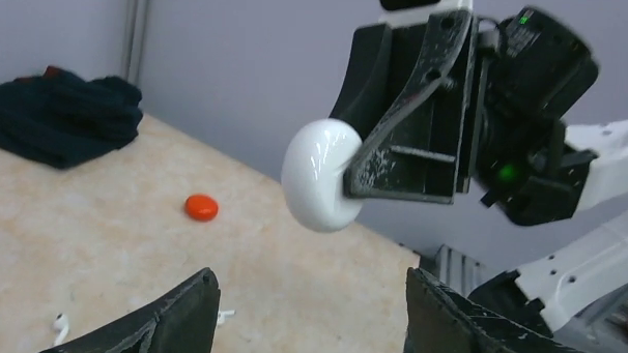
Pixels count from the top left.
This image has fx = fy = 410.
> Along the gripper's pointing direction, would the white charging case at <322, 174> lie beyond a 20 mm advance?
yes
